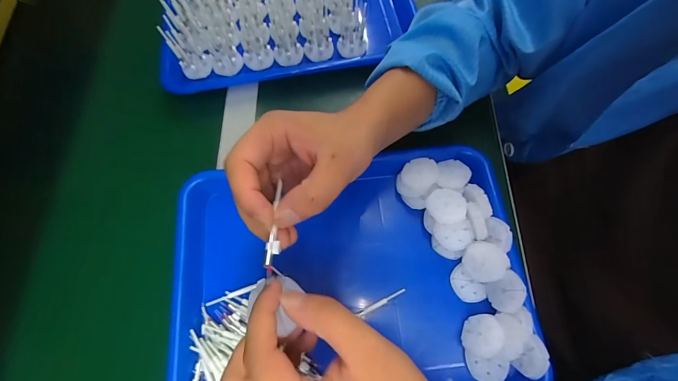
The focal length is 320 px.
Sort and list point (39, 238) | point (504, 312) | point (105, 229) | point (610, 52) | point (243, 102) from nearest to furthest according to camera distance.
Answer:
point (610, 52)
point (504, 312)
point (243, 102)
point (39, 238)
point (105, 229)

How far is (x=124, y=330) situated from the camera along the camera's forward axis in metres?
0.668

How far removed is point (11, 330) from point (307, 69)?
696mm

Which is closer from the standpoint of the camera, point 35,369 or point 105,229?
point 35,369

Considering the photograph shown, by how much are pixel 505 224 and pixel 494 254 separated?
3.2 cm

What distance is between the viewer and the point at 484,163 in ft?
1.112

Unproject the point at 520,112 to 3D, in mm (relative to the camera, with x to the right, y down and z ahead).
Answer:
(213, -92, 373)

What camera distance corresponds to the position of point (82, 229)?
0.664 metres

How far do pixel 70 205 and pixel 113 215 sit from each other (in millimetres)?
75

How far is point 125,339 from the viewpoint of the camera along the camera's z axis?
0.662 metres

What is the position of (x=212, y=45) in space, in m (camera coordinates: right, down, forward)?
(-0.161, -0.185, 0.405)

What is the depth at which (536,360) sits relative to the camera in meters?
0.272

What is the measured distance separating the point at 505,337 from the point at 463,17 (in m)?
0.297

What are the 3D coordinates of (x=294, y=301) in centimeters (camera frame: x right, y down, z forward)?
(-2.7, 6.7, 19.3)

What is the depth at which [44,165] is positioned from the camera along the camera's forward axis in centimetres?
62.2

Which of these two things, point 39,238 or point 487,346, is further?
point 39,238

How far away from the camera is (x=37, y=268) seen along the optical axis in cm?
61.2

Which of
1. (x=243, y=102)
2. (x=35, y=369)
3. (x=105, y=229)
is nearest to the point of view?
(x=243, y=102)

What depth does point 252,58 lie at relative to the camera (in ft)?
1.327

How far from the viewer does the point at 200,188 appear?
1.111ft

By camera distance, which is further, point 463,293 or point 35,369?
point 35,369

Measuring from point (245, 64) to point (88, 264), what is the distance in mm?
571

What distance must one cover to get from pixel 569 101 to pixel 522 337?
0.217 meters
